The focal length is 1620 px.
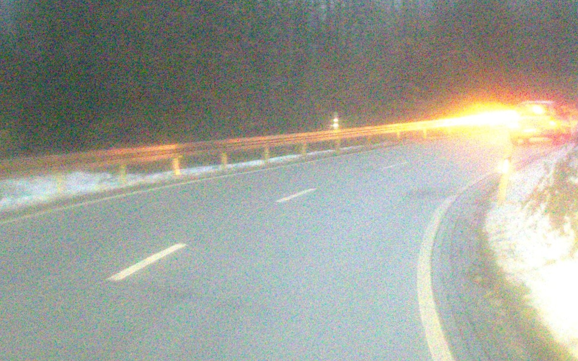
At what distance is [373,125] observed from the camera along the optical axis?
1990 inches

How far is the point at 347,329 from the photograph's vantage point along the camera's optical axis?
39.0 ft

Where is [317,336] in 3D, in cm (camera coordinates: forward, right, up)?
(1151, 20, -110)

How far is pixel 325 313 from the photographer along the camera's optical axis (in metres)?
12.6

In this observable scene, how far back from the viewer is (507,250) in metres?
16.9

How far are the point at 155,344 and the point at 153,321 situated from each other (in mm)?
1242

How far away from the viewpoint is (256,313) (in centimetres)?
1256

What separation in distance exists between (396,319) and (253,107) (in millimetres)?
46382

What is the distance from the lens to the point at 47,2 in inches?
1649

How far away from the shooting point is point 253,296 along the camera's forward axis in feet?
46.2

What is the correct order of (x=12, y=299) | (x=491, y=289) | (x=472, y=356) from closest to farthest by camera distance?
(x=472, y=356)
(x=12, y=299)
(x=491, y=289)

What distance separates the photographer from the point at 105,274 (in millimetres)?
15167

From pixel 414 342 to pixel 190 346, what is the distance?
5.09 ft

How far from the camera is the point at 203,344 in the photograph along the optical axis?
10756 millimetres

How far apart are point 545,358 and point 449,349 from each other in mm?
766

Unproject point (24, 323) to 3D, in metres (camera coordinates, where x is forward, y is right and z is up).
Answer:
(11.60, -1.90, -1.02)

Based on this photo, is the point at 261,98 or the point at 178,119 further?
the point at 261,98

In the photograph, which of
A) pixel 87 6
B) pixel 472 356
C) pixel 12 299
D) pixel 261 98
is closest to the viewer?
pixel 472 356

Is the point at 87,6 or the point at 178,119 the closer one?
the point at 87,6

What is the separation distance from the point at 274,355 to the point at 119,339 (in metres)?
1.07

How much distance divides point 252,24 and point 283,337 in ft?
157

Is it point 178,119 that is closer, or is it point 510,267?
point 510,267

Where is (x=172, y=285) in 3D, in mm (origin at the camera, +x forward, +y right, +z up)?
(14677, -1053, -941)
